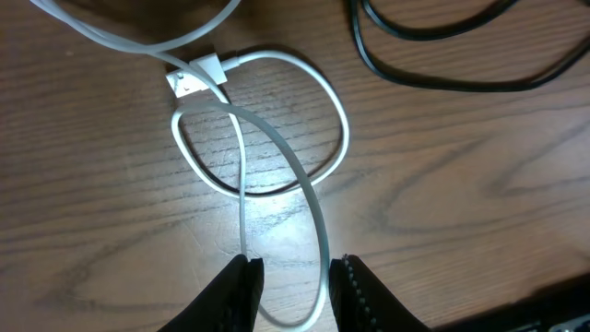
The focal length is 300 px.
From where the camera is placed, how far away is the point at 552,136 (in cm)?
21.0

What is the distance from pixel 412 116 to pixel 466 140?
4.7cm

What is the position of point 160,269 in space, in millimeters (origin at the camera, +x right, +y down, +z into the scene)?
(-87, 66, 191)

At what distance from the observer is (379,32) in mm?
152

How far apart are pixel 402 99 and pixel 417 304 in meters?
0.196

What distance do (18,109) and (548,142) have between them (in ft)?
1.034

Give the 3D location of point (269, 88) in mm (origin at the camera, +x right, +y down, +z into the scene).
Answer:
(-14, -40, 153)

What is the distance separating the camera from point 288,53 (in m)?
0.147

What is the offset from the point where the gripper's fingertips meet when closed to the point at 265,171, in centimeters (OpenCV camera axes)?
(-1.8, -3.0, 7.9)

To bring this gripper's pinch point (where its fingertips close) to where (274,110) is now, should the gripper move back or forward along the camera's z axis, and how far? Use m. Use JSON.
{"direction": "forward", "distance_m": 0.064}

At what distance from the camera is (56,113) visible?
0.137 meters

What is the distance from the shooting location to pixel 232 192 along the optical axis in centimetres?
17.5

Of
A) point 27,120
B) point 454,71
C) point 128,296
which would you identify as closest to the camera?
point 27,120

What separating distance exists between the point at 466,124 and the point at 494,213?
0.300ft

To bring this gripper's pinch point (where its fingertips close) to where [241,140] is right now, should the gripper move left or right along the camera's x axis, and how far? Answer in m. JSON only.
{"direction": "left", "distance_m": 0.029}

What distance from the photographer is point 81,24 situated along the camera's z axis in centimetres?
12.2

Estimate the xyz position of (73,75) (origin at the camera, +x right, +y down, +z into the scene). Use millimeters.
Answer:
(-100, -41, 132)

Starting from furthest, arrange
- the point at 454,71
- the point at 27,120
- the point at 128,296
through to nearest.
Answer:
the point at 128,296, the point at 454,71, the point at 27,120

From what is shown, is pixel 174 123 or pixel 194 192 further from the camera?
pixel 194 192

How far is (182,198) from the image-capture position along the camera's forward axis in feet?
0.561

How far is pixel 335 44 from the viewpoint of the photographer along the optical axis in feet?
0.492

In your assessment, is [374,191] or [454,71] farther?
[374,191]

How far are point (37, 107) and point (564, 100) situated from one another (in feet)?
0.998

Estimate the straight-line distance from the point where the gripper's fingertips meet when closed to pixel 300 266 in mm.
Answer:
127

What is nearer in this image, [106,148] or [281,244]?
[106,148]

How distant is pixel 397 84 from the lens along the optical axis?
16.7 centimetres
